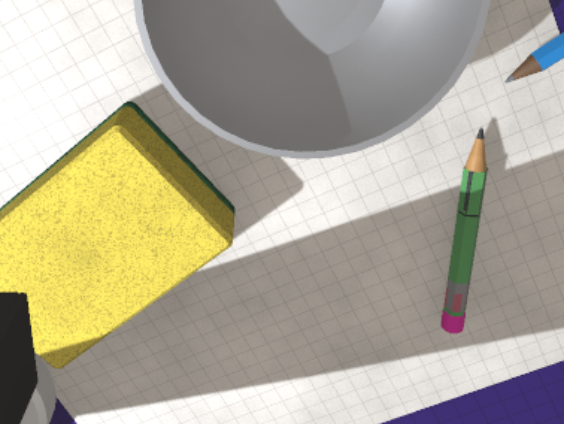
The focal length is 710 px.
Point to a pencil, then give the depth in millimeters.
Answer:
(464, 238), 327 millimeters

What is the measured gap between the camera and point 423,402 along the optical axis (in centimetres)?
38.7

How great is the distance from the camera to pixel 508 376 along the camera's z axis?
379 mm

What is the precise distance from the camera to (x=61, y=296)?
0.31m

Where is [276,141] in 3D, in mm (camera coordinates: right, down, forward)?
(-2, -28, 273)

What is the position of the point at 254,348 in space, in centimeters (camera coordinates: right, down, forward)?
(-1.5, 6.9, 36.7)

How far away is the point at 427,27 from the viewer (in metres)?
0.27

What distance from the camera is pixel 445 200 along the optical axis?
0.33m

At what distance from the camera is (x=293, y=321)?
1.180 feet

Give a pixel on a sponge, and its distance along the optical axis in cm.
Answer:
(99, 235), 29.7 cm

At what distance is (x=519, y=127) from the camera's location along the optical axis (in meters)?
0.31

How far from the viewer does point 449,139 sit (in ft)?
1.03
